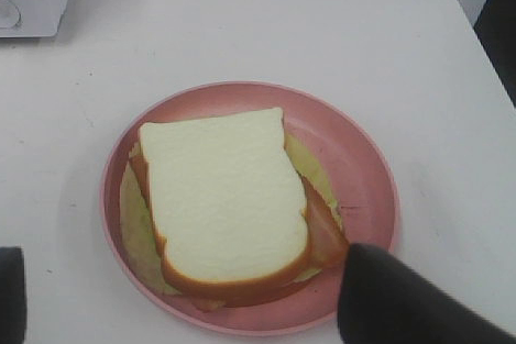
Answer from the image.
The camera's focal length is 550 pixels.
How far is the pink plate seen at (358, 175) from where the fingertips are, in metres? 0.314 metres.
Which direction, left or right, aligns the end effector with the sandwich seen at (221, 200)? Right.
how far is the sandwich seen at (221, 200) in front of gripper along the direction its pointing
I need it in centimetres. 21.0 centimetres.
